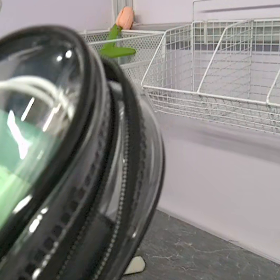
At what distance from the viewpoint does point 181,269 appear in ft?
2.18

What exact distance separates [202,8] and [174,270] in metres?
0.45

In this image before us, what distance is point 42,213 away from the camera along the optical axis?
0.07 meters

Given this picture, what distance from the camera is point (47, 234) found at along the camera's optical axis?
0.244ft

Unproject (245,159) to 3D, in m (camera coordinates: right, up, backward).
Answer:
(0.199, -0.040, -0.711)

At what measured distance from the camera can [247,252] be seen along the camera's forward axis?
0.71m

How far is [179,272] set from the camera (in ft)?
2.15

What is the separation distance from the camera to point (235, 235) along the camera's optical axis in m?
0.75

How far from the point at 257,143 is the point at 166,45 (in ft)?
0.84

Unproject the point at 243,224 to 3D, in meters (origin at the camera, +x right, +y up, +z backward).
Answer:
(0.207, -0.164, -0.734)

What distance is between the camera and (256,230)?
2.350 feet

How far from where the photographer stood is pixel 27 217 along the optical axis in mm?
74

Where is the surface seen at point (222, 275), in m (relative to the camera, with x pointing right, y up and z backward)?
(0.150, -0.233, -0.646)

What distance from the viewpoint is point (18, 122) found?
0.09 metres
